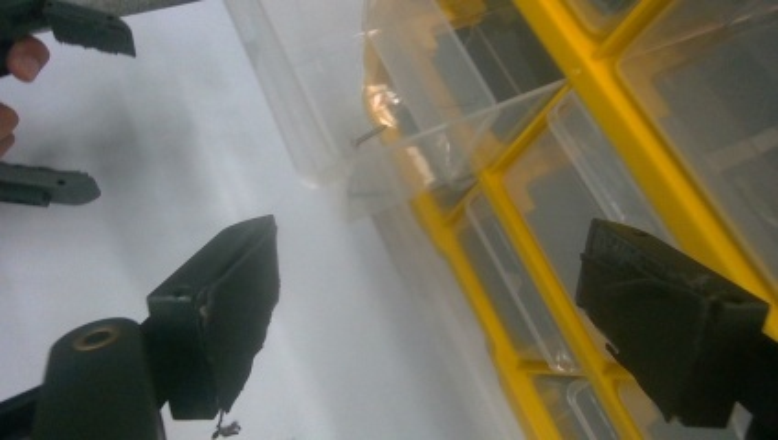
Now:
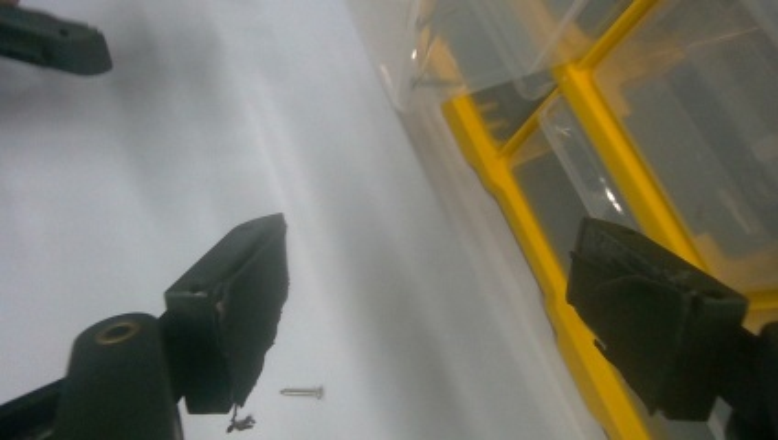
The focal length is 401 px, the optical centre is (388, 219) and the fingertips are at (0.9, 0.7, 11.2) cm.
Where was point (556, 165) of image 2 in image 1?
[483, 248]
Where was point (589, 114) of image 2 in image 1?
[502, 210]
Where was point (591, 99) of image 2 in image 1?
[502, 200]
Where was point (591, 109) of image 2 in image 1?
[502, 206]
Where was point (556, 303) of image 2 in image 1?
[497, 353]
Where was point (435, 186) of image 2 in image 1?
[391, 250]
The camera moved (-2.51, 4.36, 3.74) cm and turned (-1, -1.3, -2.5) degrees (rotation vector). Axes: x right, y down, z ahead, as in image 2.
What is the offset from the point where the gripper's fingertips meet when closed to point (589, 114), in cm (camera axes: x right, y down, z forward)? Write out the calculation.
Same point in image 1: (502, 210)
Lens distortion: small
Without the rotation = (502, 210) rotated by (1, 1.3, 2.5) degrees = (512, 208)
Shift in y = 208 - 114 = 94 px
Pixels from centre = 208 - 219 = -11 px
Depth = (focal length * move down - pixels from centre * move ahead) / shift = (401 * 4.36 - (-11) * 3.74) / 94 = (1748.36 - (-41.14)) / 94 = 1789.5 / 94 = 19.0 cm
Right of the camera = (x - centre x) * depth / focal length = (589 - 388) * 19.0 / 401 = 9.5 cm
Down from the camera = (y - centre y) * depth / focal length = (114 - 219) * 19.0 / 401 = -5.0 cm
Offset = (right, down, depth) - fingertips = (9.5, -5.0, 19.0) - (0.9, 0.7, 11.2) = (8.6, -5.7, 7.8) cm
If I closed now, would that point be between the fingertips? no
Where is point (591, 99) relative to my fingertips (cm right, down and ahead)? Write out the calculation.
Same point in image 1: (502, 200)
Lens distortion: small
Without the rotation = (502, 200) rotated by (1, 1.3, 2.5) degrees = (513, 198)
Shift in y = 198 - 99 = 99 px
Pixels from centre = 198 - 219 = -21 px
Depth = (focal length * move down - pixels from centre * move ahead) / shift = (401 * 4.36 - (-21) * 3.74) / 99 = (1748.36 - (-78.54)) / 99 = 1826.9 / 99 = 18.5 cm
Right of the camera = (x - centre x) * depth / focal length = (591 - 388) * 18.5 / 401 = 9.4 cm
Down from the camera = (y - centre y) * depth / focal length = (99 - 219) * 18.5 / 401 = -5.5 cm
Offset = (right, down, depth) - fingertips = (9.4, -5.5, 18.5) - (0.9, 0.7, 11.2) = (8.5, -6.2, 7.3) cm
If I closed now, would that point be between the fingertips? no
